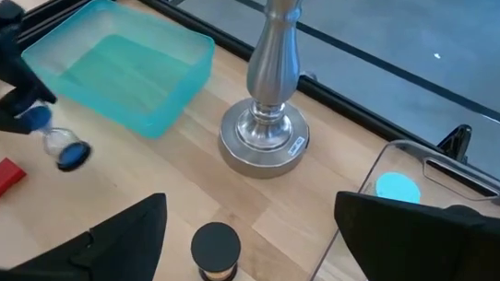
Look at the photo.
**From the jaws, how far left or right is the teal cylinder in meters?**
Measured left/right from the fingertips, the teal cylinder sits 0.165m right.

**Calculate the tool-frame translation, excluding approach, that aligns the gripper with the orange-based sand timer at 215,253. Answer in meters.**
To center the orange-based sand timer at 215,253 on the tool axis, the gripper moves 0.021m left and 0.126m down.

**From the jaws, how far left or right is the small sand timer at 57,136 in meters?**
Measured left/right from the fingertips, the small sand timer at 57,136 sits 0.209m left.

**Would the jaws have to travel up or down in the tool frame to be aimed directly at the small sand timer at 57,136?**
For pointing at the small sand timer at 57,136, the required vertical shift in the tool frame is down.

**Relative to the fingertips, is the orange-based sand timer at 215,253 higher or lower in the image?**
In the image, the orange-based sand timer at 215,253 appears lower than the fingertips.

